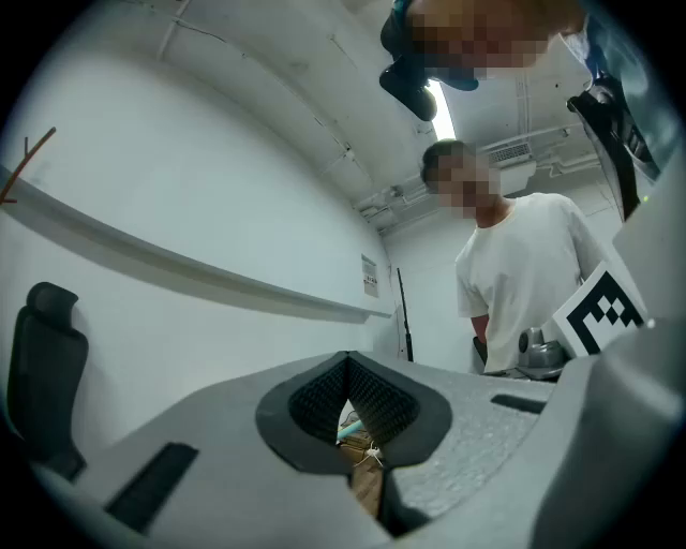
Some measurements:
The camera is separated from the spot at pixel (433, 308) by 2.29 metres.
Between the spot at pixel (399, 212) and the spot at pixel (324, 137), the one closer to the camera is the spot at pixel (324, 137).
Looking through the camera, the spot at pixel (239, 209) is about 0.91 metres away.
